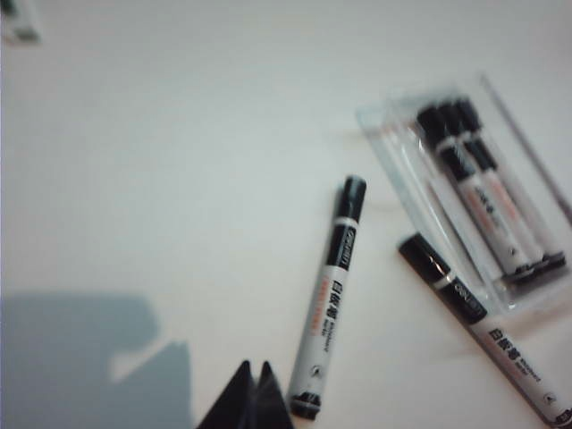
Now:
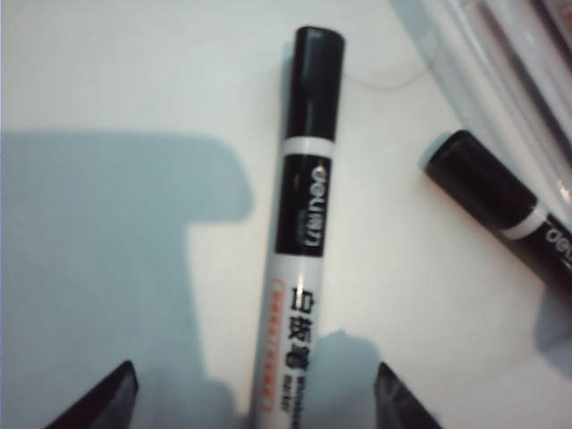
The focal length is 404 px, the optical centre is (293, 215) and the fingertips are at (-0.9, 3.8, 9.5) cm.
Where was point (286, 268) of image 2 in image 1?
[330, 271]
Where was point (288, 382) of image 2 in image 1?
[326, 323]
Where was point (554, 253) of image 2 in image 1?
[459, 298]
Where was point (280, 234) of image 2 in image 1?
[328, 257]
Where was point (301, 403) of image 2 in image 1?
[331, 335]
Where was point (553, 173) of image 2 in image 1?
[463, 266]
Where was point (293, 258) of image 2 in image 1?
[334, 267]
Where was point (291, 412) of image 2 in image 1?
[326, 337]
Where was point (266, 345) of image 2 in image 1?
[316, 305]
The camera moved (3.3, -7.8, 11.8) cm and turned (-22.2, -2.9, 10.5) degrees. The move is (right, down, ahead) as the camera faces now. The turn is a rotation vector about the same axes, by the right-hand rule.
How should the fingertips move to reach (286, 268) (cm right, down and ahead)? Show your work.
In image 1: (330, 271)
Lens distortion: small
Without the rotation = (330, 271) rotated by (22.2, 2.9, -10.5) degrees = (347, 103)
Disparity in y = 103 - 268 = -165 px
Pixels from centre = 103 - 215 = -112 px
Depth = (focal length * move down - pixels from centre * move ahead) / disparity = (404 * (-7.8) - (-112) * 11.8) / (-165) = (-3151.2 - (-1321.6)) / (-165) = -1829.6 / (-165) = 11.1 cm
Right of the camera = (x - centre x) * depth / focal length = (286 - 293) * 11.1 / 404 = -0.2 cm
Down from the camera = (y - centre y) * depth / focal length = (268 - 215) * 11.1 / 404 = 1.5 cm
Offset = (right, down, depth) - fingertips = (-0.2, 1.5, 11.1) - (-0.9, 3.8, 9.5) = (0.7, -2.3, 1.6) cm
Would the fingertips close on that exact spot? no
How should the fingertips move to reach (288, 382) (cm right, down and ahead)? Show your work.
In image 1: (326, 323)
Lens distortion: small
Without the rotation = (326, 323) rotated by (22.2, 2.9, -10.5) degrees = (350, 155)
Disparity in y = 155 - 382 = -227 px
Pixels from centre = 155 - 215 = -60 px
Depth = (focal length * move down - pixels from centre * move ahead) / disparity = (404 * (-7.8) - (-60) * 11.8) / (-227) = (-3151.2 - (-708)) / (-227) = -2443.2 / (-227) = 10.8 cm
Right of the camera = (x - centre x) * depth / focal length = (288 - 293) * 10.8 / 404 = -0.1 cm
Down from the camera = (y - centre y) * depth / focal length = (382 - 215) * 10.8 / 404 = 4.5 cm
Offset = (right, down, depth) - fingertips = (-0.1, 4.5, 10.8) - (-0.9, 3.8, 9.5) = (0.8, 0.7, 1.3) cm
Would the fingertips close on that exact spot? maybe
